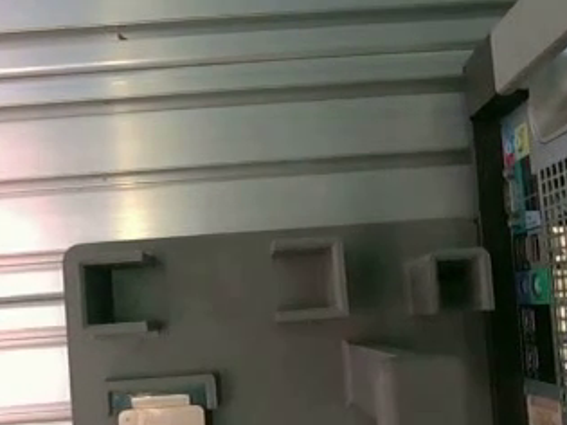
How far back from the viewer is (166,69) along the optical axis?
38.8cm

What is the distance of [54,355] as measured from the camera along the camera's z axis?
1.192 feet

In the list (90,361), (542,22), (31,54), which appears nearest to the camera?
(542,22)

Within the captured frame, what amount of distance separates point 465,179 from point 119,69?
19.4cm

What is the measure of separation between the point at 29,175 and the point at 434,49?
227mm

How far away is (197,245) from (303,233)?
56 millimetres

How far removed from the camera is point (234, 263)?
1.207 ft

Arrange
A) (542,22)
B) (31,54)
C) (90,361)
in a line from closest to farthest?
1. (542,22)
2. (90,361)
3. (31,54)

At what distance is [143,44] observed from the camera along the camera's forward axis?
389 mm

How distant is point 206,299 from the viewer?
1.197 feet

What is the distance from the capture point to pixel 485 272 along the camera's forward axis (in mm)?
336

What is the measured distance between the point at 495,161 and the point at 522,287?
6.6cm

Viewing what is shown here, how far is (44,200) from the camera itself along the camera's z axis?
14.75 inches

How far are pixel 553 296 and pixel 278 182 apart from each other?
0.148 meters

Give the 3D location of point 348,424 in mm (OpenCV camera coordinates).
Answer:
(33, 109, 360)

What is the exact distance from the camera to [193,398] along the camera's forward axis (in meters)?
0.347

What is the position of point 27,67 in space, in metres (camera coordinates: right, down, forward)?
(-0.137, -0.077, 0.385)

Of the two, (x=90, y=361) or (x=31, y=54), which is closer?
(x=90, y=361)

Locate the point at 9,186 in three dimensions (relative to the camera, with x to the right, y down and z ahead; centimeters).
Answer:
(-14.5, -1.3, 37.6)

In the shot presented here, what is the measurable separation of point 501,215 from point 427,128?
6.2 centimetres

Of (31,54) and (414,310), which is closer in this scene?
(414,310)

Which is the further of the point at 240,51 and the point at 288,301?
the point at 240,51

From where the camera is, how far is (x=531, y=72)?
0.307 m
